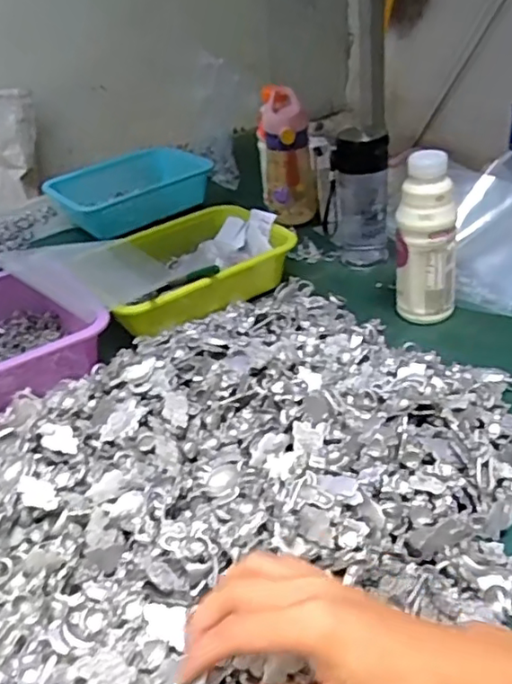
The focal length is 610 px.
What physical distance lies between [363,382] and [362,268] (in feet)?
1.242

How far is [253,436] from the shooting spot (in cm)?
51.8

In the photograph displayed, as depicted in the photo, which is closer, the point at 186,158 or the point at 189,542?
the point at 189,542

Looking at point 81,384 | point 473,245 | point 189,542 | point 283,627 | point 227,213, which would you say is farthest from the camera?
point 227,213

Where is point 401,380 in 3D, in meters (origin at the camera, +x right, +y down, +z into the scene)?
(0.127, 0.034, 0.536)

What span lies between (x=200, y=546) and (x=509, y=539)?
9.40 inches

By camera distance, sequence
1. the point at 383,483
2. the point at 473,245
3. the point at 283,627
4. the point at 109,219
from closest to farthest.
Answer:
the point at 283,627 → the point at 383,483 → the point at 473,245 → the point at 109,219

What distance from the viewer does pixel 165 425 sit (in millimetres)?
530

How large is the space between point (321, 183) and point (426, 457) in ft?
2.103

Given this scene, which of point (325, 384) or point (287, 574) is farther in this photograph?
point (325, 384)

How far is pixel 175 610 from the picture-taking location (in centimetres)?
39.0

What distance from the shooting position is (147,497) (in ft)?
1.529

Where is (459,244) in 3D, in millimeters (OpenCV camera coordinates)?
(271, -130, 815)

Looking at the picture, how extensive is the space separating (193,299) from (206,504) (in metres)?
0.351

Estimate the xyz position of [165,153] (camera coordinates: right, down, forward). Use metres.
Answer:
(-0.170, -0.356, 1.165)

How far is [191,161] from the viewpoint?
3.811ft

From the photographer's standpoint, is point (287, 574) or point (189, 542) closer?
point (287, 574)

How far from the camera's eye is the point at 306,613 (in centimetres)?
28.0

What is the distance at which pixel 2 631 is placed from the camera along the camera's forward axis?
40.2 centimetres

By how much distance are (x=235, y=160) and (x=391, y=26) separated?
5.277 ft

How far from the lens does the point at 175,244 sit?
0.891 meters

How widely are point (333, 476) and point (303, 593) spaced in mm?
147

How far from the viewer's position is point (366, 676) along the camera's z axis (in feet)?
0.881
